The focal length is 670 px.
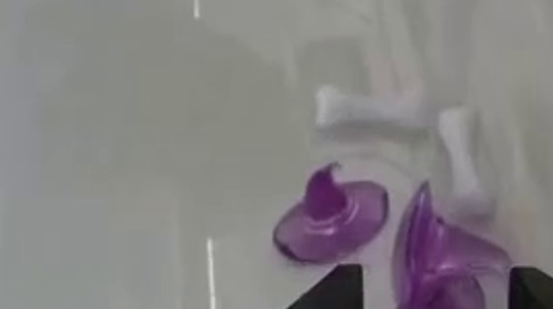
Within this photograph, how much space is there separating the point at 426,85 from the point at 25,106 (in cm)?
9.2

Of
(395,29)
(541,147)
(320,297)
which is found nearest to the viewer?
(320,297)

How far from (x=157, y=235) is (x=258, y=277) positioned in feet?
0.077

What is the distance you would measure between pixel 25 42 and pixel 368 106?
8.7cm

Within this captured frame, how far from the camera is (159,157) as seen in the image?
0.495 feet

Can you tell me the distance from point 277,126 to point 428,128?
3.3cm

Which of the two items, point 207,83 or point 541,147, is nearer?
point 541,147

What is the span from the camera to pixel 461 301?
121 millimetres

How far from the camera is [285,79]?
0.512ft

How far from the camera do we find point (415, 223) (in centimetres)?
13.0

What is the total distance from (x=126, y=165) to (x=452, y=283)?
0.244 ft

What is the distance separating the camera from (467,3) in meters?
0.159

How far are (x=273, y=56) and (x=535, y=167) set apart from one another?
66mm

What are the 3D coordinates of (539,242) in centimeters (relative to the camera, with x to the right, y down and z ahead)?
(5.2, 1.7, 12.6)

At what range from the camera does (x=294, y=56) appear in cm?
15.9

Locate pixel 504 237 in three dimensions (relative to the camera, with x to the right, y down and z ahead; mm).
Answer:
(45, 17, 127)

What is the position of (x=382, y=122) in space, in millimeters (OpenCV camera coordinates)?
(24, -7, 145)

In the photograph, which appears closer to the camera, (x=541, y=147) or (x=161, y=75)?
(x=541, y=147)

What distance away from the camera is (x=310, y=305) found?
0.289 feet

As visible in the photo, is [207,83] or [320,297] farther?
[207,83]

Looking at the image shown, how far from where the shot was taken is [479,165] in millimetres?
136

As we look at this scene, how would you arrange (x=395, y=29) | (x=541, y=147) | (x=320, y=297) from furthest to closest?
(x=395, y=29)
(x=541, y=147)
(x=320, y=297)

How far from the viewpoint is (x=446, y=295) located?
12.2 centimetres
